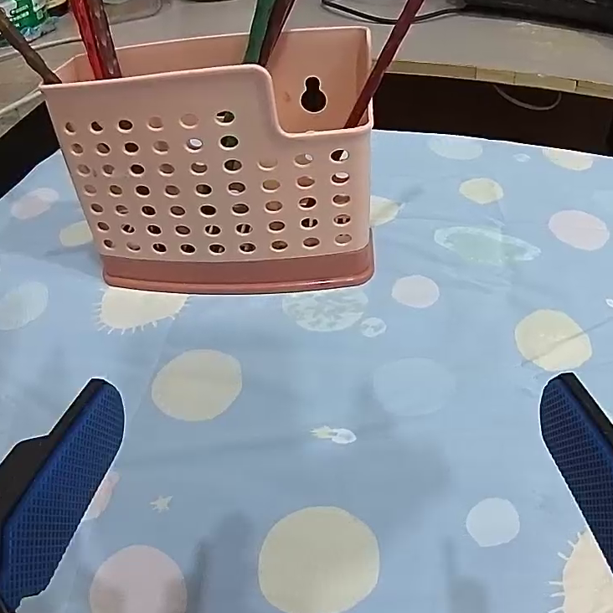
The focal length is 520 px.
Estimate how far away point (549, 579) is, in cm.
17.8
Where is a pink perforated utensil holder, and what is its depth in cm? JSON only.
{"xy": [220, 174], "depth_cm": 27.6}
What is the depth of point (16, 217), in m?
0.401
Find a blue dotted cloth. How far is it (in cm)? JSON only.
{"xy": [332, 552], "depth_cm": 19.9}
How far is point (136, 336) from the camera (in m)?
0.299
